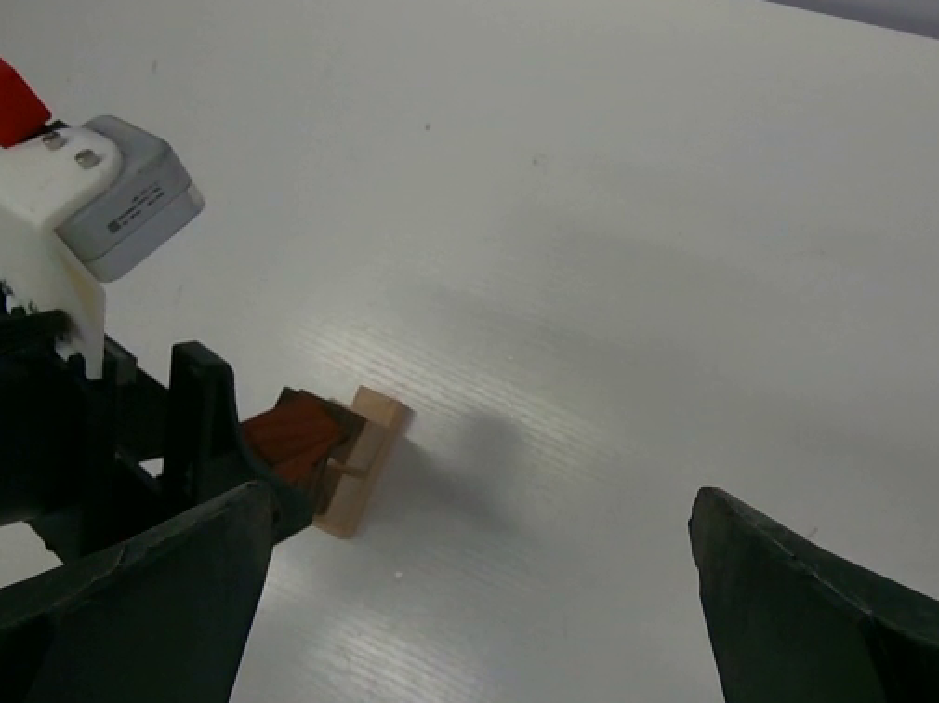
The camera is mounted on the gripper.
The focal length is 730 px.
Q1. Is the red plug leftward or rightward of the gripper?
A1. Left

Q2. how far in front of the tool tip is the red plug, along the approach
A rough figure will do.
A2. 12cm

